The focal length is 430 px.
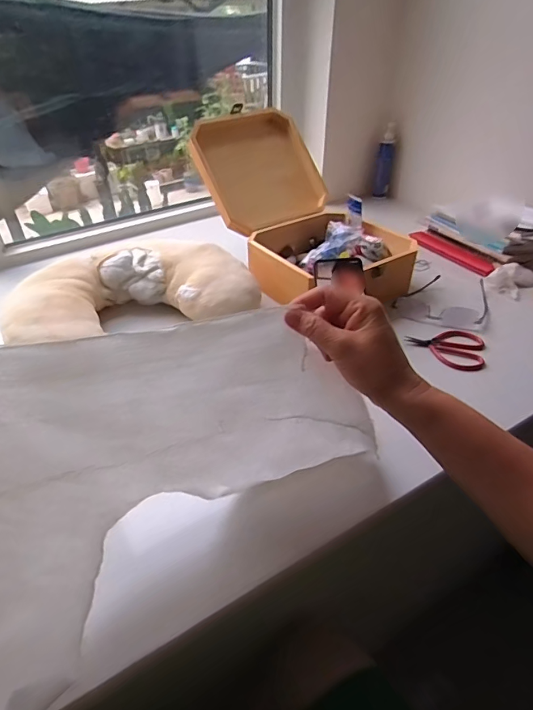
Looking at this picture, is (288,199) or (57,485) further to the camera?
(288,199)

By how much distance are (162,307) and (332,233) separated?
362 mm

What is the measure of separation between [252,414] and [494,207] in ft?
2.684

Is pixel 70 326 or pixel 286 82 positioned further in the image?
pixel 286 82

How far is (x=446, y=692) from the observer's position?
510mm

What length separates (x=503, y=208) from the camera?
937mm

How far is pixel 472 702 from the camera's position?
49.7 centimetres

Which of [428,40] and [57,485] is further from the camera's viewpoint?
[428,40]

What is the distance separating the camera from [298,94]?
1176 millimetres

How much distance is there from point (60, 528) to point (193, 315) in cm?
42.9

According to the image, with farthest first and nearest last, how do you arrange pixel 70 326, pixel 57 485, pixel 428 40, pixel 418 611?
pixel 428 40
pixel 70 326
pixel 418 611
pixel 57 485

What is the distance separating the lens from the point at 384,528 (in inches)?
23.16

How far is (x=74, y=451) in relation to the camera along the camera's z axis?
1.185 ft

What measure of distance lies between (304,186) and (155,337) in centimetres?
72.9

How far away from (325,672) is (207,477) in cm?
35.0

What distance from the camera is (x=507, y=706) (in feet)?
1.581

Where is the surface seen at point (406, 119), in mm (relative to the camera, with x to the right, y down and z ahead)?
(347, -586, 1162)

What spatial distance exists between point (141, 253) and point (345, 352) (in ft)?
1.736

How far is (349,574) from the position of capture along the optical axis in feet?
1.940

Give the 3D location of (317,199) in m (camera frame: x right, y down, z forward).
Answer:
(0.108, -0.335, 0.979)

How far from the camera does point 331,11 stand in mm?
991

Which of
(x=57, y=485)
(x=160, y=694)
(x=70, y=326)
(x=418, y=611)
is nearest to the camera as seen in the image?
(x=57, y=485)

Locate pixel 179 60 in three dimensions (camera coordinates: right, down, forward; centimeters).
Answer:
(-34.2, -112.7, 174.9)
